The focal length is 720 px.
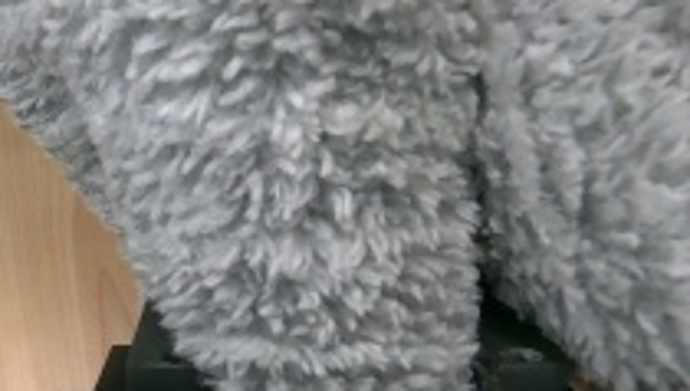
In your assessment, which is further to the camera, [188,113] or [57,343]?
[57,343]

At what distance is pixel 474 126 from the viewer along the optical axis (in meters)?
0.077

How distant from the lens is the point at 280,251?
2.75 inches

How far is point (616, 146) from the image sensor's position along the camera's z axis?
0.252 ft

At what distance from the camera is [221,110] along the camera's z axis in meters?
0.069

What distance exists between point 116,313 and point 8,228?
0.066 meters

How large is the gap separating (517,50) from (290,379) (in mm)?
40

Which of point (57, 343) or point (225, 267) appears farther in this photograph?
point (57, 343)

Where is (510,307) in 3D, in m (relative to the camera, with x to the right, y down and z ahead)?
(0.019, 0.013, 0.087)

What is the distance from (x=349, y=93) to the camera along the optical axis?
0.070m

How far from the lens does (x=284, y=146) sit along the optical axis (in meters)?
0.068

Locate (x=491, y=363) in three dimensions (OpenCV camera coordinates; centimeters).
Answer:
(1.5, 1.8, 7.7)

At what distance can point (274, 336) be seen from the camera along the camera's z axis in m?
0.070

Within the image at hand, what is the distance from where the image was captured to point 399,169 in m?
0.071

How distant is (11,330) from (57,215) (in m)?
0.049

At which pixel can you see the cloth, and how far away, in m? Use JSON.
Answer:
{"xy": [336, 188], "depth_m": 0.070}

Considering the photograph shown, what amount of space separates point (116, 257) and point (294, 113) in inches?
8.39
